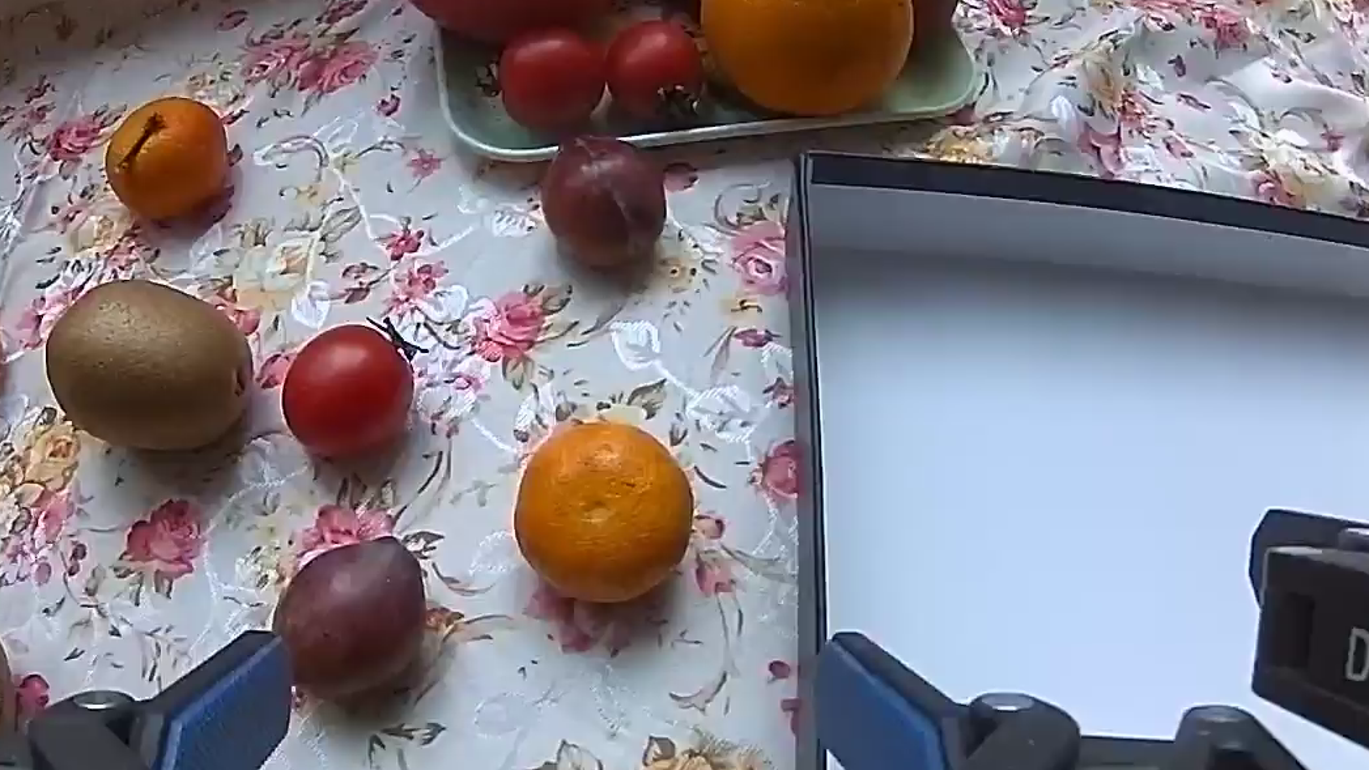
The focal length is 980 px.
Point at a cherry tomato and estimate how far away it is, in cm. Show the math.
Position in the image: (345, 390)
Opposite edges: (347, 324), (347, 460)
Size in the image = 460 − 324 = 136 px
Real size ≈ 3.6 cm
Distance from the camera = focal length × real size / size in the image = 980 × 3.6 / 136 = 25.9 cm
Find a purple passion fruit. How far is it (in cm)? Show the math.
Position in the image: (353, 617)
Opposite edges: (338, 547), (368, 699)
Size in the image = √((368 − 338)² + (699 − 547)²) = 155 px
Real size ≈ 3.7 cm
Distance from the camera = focal length × real size / size in the image = 980 × 3.7 / 155 = 23.4 cm
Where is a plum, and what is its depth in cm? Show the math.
Position in the image: (604, 199)
Opposite edges: (603, 137), (603, 275)
Size in the image = 275 − 137 = 138 px
Real size ≈ 4.0 cm
Distance from the camera = focal length × real size / size in the image = 980 × 4.0 / 138 = 28.4 cm
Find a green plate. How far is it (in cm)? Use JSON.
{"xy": [934, 89], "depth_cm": 31.0}
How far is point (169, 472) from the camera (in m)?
0.267
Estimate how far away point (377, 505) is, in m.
0.259
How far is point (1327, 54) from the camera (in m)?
0.316
